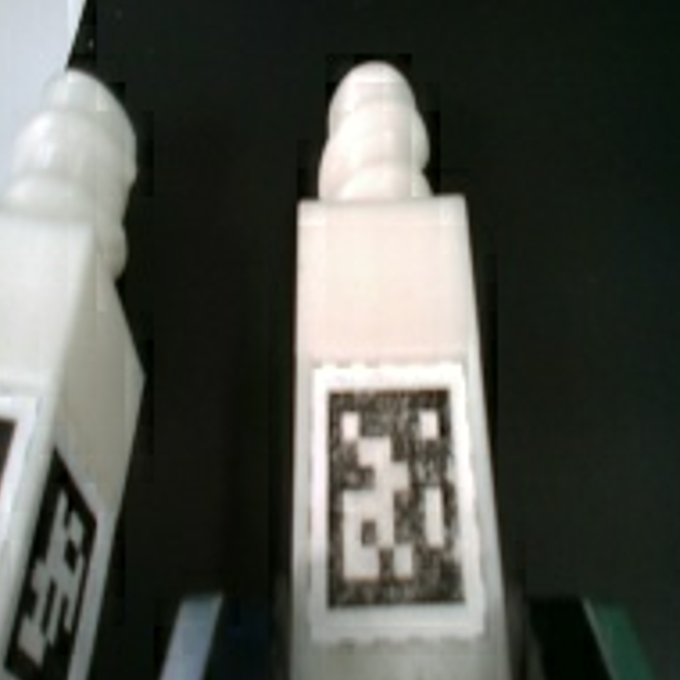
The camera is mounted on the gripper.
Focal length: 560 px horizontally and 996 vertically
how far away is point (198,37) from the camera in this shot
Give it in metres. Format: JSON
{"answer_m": 0.158}

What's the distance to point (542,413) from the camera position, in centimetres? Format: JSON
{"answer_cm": 12.2}

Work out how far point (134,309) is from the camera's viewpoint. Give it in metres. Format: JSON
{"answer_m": 0.131}

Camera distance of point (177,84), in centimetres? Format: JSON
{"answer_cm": 15.2}

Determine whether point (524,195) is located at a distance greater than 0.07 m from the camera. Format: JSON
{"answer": true}

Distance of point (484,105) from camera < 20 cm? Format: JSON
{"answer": true}

